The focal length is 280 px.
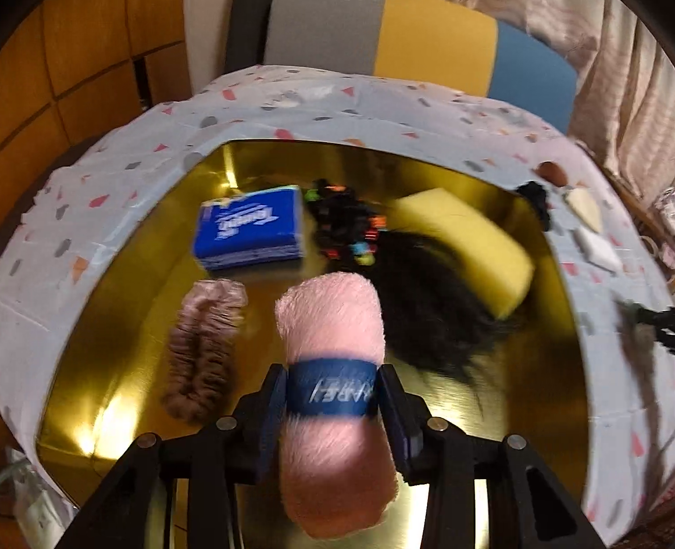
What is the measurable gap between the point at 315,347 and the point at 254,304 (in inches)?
3.11

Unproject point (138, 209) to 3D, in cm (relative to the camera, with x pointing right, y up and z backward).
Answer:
(-19.8, 7.0, -21.7)

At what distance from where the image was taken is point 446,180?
0.206 metres

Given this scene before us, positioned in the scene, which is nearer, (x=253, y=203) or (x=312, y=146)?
(x=253, y=203)

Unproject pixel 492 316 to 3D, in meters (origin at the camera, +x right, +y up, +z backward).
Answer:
(0.098, -0.025, -0.152)

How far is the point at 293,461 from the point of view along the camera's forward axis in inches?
3.23

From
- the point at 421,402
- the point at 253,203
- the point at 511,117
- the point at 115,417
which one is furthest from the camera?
the point at 511,117

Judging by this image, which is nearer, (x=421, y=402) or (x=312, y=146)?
(x=421, y=402)

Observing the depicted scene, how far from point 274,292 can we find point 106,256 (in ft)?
0.545

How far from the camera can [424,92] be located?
65.1 centimetres

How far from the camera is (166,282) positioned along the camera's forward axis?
172 millimetres

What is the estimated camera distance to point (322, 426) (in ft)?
0.282

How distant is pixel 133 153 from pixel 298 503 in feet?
1.490

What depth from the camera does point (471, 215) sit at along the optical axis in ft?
0.606

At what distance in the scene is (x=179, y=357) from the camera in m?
0.128

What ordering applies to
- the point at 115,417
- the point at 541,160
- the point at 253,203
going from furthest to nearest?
the point at 541,160 → the point at 253,203 → the point at 115,417

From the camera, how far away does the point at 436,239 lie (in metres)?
0.158

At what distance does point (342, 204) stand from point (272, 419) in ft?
0.418

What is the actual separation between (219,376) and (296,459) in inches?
2.63

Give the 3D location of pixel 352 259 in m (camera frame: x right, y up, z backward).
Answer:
(0.008, 0.009, -0.158)

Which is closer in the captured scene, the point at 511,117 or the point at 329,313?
the point at 329,313

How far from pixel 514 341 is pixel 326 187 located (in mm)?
171

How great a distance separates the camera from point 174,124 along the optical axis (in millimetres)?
349
